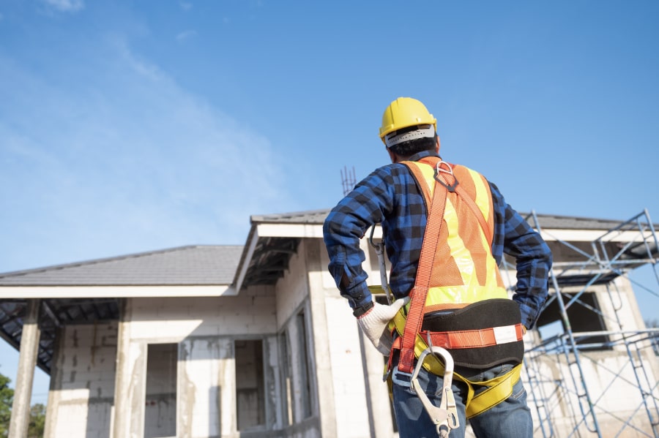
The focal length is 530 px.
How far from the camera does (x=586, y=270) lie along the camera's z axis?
36.4 ft

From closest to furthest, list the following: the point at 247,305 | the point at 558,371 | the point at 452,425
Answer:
the point at 452,425
the point at 558,371
the point at 247,305

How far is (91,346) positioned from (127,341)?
4562 millimetres

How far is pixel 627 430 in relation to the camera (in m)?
9.84

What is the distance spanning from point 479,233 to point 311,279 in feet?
24.3

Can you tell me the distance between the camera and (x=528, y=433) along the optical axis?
6.53 feet

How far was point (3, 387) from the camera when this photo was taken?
32.6 metres

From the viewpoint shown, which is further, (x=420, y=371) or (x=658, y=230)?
(x=658, y=230)

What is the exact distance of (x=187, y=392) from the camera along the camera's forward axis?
11.5 metres

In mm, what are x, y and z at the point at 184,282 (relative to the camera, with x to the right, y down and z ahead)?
(-3150, 1388, 11469)

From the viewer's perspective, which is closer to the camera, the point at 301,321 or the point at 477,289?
the point at 477,289

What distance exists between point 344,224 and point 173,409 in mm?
16782

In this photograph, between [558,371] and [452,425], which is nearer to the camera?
[452,425]

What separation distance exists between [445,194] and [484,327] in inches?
21.1

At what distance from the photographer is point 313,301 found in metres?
9.21

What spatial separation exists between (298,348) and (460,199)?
8868mm

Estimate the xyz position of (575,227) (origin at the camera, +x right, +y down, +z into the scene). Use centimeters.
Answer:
(491, 16, 1052)

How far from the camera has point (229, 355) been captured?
12.0 m

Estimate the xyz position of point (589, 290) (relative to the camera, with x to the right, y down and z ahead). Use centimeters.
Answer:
(552, 152, 1116)

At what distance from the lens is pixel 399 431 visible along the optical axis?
1.96 meters

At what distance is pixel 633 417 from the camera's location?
9.93m

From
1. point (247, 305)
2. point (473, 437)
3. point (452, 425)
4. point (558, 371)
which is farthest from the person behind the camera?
point (247, 305)

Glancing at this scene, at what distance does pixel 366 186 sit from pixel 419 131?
475 mm
